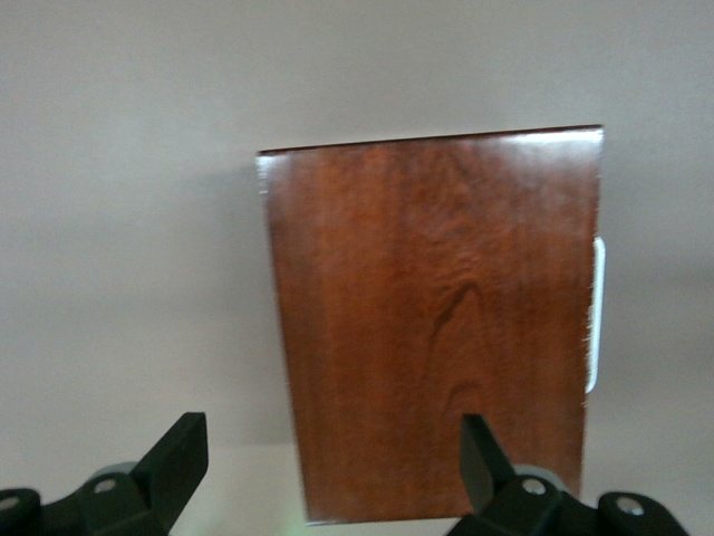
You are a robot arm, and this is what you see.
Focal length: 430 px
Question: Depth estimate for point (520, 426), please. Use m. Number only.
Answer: 0.379

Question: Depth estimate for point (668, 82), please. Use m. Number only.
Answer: 0.504

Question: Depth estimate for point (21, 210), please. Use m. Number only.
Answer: 0.554

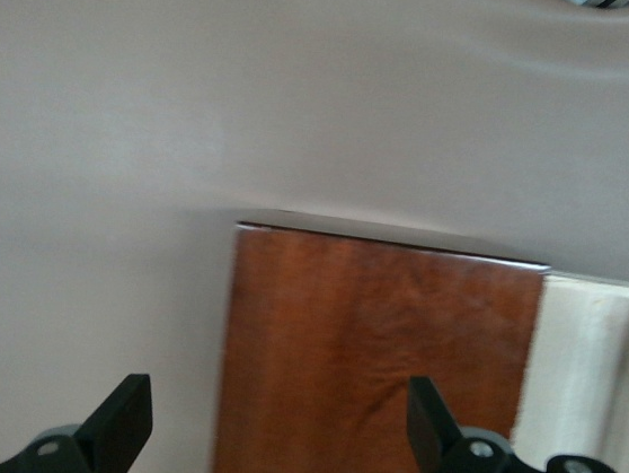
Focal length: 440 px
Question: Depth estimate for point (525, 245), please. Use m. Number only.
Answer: 0.565

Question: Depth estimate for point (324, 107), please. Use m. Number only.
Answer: 0.557

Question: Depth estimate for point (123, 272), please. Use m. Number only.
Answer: 0.593

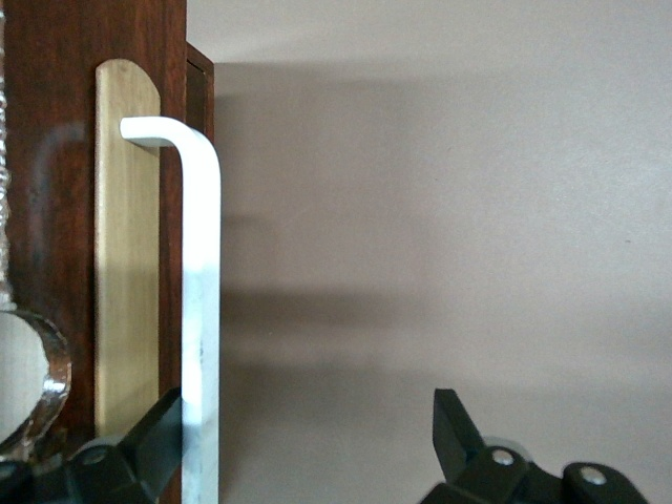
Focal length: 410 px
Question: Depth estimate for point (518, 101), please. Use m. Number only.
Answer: 0.246

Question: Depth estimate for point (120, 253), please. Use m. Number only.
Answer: 0.137

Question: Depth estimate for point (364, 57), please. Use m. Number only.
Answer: 0.271

